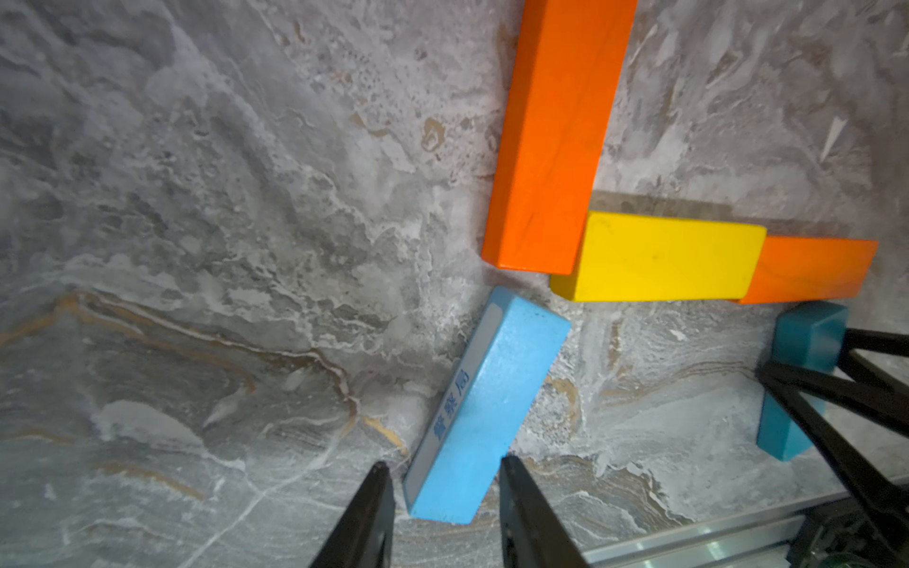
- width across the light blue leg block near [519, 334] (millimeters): 31
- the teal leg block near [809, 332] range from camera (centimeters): 16
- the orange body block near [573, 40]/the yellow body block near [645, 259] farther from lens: yellow body block
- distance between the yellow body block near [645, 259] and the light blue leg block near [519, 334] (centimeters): 5
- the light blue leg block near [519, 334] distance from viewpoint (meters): 0.11
